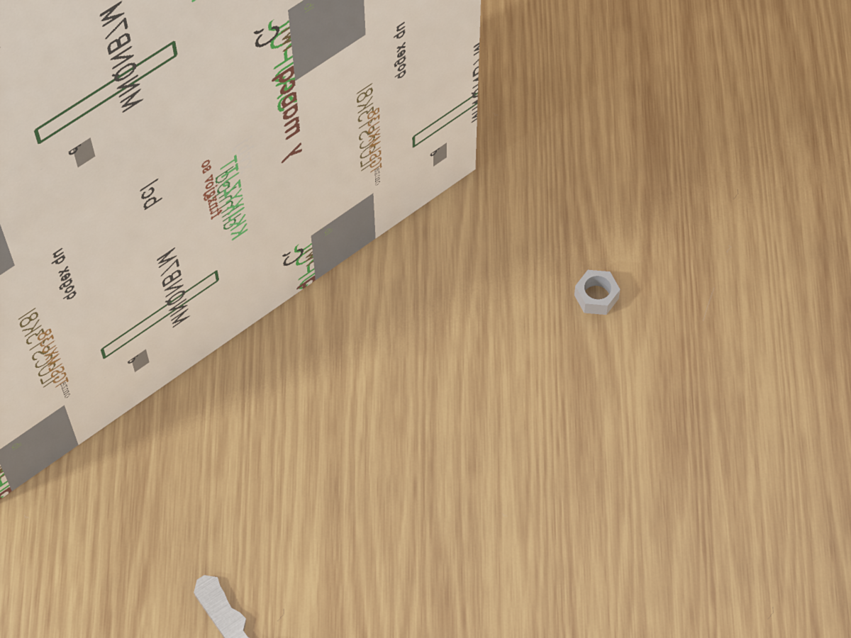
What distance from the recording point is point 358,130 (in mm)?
654

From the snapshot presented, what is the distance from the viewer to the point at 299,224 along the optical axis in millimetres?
673

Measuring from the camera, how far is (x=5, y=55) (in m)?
0.508

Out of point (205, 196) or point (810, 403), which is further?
point (810, 403)

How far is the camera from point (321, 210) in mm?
676

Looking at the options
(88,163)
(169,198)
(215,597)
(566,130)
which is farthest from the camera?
(566,130)

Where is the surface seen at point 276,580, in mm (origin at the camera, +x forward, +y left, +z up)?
(661, 46, -82)

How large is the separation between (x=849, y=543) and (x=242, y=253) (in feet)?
0.692

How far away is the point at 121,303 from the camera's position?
634mm

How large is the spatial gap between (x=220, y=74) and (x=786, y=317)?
22.6cm

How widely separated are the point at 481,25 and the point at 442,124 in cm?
8.4

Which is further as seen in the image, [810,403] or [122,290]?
[810,403]

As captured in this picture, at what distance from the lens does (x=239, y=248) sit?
2.159ft

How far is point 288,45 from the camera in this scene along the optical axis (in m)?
0.590

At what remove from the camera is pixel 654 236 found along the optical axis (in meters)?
0.719

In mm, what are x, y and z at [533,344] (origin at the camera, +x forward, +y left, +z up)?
(700, -36, -8)

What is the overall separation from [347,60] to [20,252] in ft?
0.369

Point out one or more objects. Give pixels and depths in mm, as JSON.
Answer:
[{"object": "nut", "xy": [601, 281], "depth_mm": 707}]
